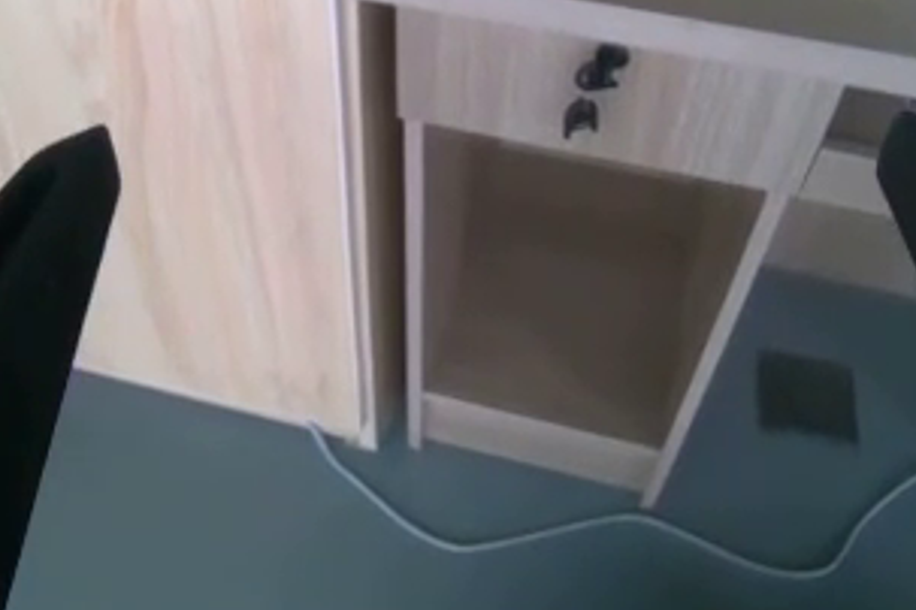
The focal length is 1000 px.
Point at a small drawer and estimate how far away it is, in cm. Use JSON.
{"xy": [699, 119], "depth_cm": 67.9}
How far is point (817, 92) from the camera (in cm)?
63.9
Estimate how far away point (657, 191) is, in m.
1.218
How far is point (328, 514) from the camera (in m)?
1.101
